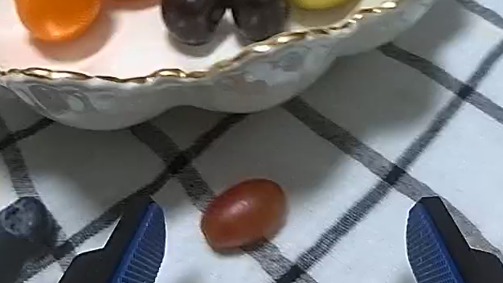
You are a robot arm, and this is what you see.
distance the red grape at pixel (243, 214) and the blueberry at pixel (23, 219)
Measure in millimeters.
74 millimeters
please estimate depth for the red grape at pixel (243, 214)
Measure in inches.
5.8 inches
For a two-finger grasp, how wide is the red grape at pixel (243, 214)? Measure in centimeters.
2.9 centimeters
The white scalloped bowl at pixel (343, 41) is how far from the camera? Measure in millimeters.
139 millimeters
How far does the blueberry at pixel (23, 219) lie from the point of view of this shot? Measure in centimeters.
14.4 centimeters
